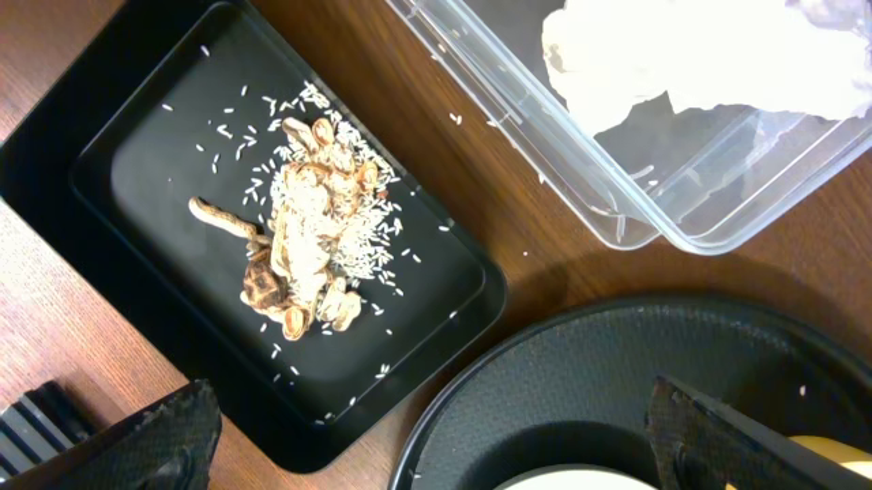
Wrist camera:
Input: how far till the fingertips are even with the shallow black tray at (x=104, y=168)
Answer in centimeters.
Output: around 21.3 centimetres
Input: Would a move to the left bring the gripper in line with the shallow black tray at (x=104, y=168)?
Output: yes
